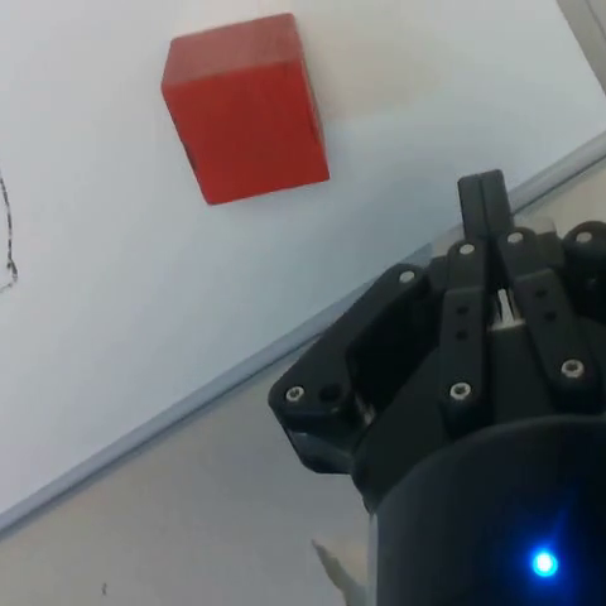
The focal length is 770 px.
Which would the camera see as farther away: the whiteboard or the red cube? Depth comparison of the whiteboard and the red cube: the farther is the whiteboard.
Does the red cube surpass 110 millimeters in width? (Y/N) N
